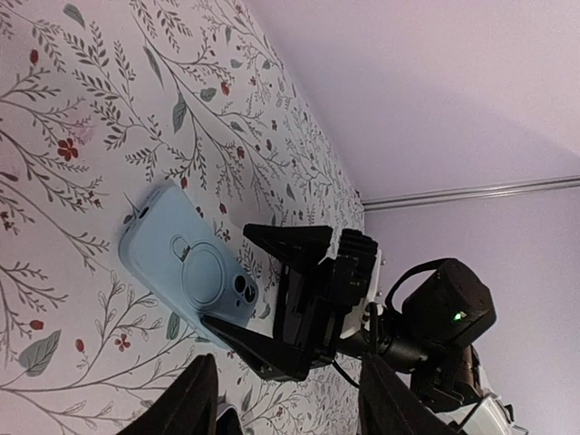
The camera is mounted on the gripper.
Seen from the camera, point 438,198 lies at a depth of 907 millimeters.
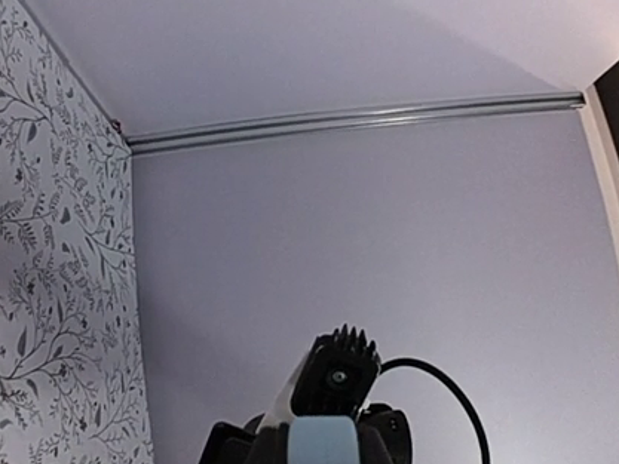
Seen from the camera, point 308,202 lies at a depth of 921 millimeters.
